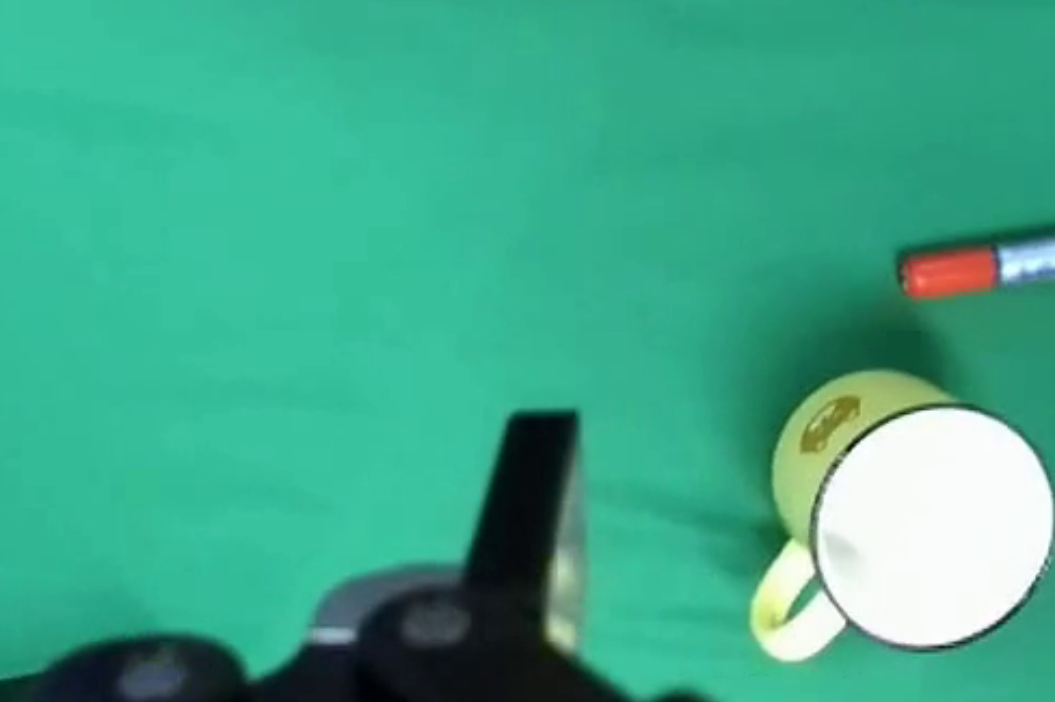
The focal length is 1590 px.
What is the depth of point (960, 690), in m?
0.695
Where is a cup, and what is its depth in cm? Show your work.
Position in the image: (911, 480)
Edge pixels: (781, 515), (1051, 515)
Size in the image = 1051 - 781 = 270 px
Physical size ~ 10.3 cm
Distance from the camera = focal length * physical size / size in the image = 1590 * 10.3 / 270 = 60.7 cm
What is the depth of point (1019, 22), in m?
0.644
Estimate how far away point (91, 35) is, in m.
0.576
